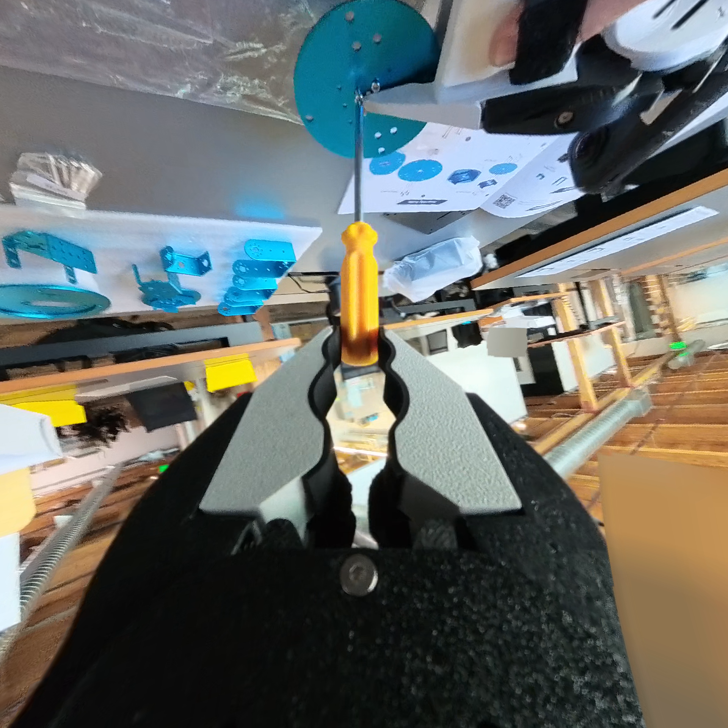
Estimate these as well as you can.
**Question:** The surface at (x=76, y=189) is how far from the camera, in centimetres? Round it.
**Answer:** about 23 cm

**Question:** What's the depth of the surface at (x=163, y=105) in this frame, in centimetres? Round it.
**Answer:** about 19 cm

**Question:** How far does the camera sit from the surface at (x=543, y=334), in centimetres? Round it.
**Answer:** about 407 cm

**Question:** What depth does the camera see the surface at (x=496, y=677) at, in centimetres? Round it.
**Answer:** about 4 cm

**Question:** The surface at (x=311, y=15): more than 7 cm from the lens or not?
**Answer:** yes

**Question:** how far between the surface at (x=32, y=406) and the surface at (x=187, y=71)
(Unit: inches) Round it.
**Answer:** about 57 in

